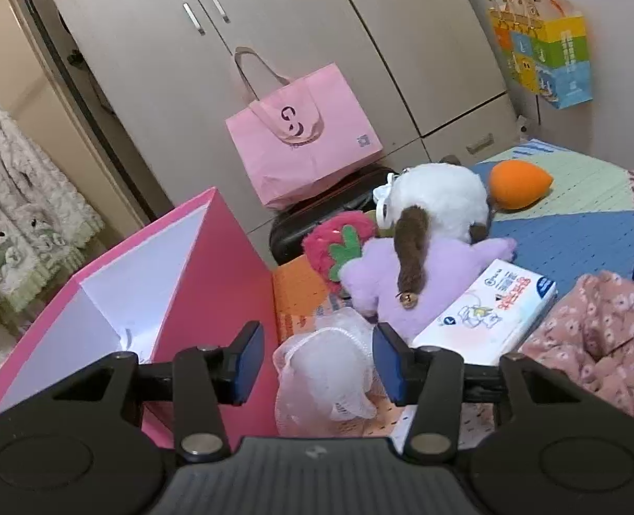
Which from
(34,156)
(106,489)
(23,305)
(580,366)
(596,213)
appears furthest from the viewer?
(34,156)

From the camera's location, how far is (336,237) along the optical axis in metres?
0.29

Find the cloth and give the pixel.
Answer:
(622,336)

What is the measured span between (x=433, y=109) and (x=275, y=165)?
496 millimetres

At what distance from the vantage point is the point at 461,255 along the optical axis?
0.742ft

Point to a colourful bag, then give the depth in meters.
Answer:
(544, 54), 0.619 meters

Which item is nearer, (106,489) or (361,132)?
(106,489)

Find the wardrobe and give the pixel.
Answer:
(309,23)

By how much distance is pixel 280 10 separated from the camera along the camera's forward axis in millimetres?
866

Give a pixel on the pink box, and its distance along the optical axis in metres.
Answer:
[205, 284], 0.225 metres

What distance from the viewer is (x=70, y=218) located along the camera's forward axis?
3.099 feet

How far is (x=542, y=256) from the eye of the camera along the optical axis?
0.751 feet

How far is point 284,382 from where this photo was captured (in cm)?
18.8

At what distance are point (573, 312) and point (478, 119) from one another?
3.539ft

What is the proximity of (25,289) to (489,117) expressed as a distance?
1374 mm

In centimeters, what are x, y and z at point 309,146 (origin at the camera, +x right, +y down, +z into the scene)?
(-1.8, -26.1, 89.2)

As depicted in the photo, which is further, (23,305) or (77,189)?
(77,189)

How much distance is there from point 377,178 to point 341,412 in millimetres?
781

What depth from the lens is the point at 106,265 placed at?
15.15 inches

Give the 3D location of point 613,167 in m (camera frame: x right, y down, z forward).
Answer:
(0.256, -0.074, 0.258)

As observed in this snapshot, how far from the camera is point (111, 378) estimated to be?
83 millimetres

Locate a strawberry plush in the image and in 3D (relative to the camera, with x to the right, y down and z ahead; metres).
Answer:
[330,242], at (0.010, -0.011, 0.294)

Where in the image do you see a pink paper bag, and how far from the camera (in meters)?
(304,138), 0.892 meters
